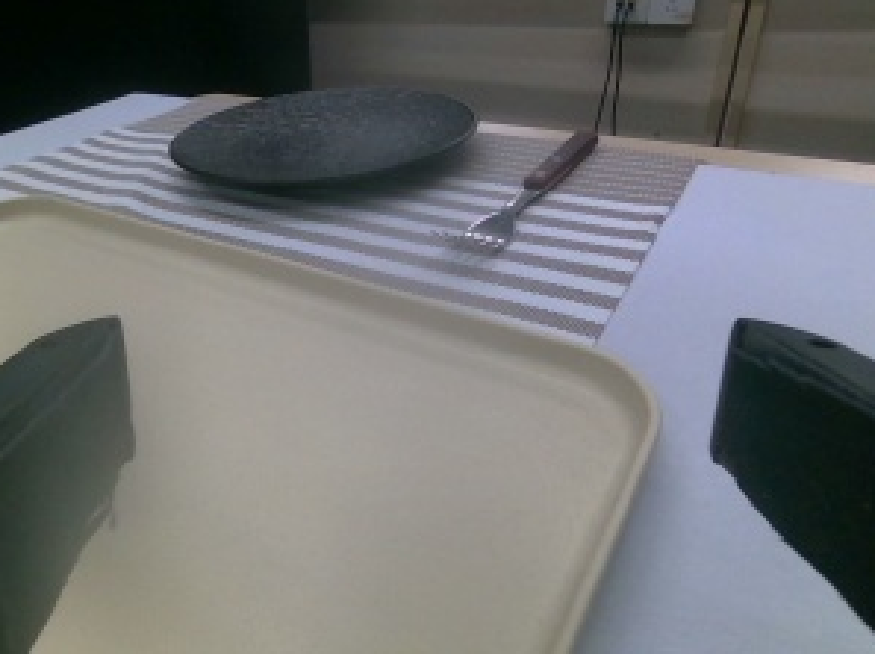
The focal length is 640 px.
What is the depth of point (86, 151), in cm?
50.4
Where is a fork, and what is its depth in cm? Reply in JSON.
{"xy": [490, 234], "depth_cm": 32.3}
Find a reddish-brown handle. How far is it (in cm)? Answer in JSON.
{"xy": [573, 151], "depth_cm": 39.8}
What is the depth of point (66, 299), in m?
0.295
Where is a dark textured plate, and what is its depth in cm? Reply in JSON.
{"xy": [334, 134], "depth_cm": 46.6}
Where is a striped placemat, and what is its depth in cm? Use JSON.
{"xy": [355, 228], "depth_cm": 34.2}
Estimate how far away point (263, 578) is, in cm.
16.0
